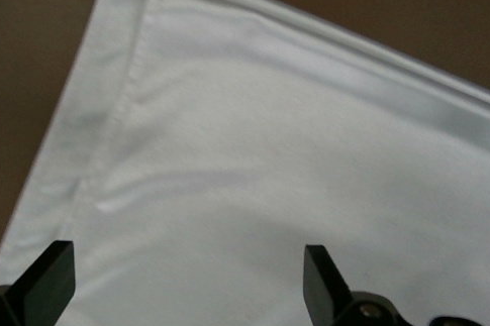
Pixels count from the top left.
The approach-axis offset between the TCP and the cloth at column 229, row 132 is 0.15 m.
The left-right offset of the cloth with respect to the end effector is 0.02 m to the right.
Seen from the wrist camera, the cloth sits off the gripper axis vertically, at 0.04 m up.
